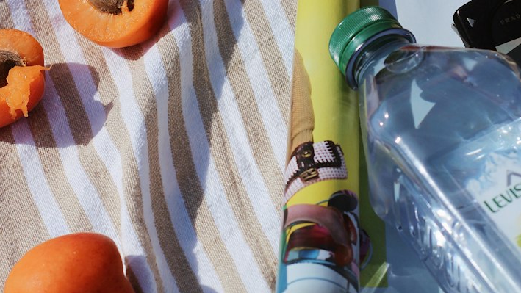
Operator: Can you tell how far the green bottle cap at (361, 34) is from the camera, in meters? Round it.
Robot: Roughly 0.53 meters
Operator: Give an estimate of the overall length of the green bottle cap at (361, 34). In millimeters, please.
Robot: Roughly 28 millimeters
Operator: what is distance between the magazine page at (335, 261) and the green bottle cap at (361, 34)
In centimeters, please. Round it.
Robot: Roughly 9 centimeters
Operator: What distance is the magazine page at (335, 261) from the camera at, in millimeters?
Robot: Roughly 516 millimeters
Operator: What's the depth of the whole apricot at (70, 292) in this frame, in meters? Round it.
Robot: Roughly 0.53 meters
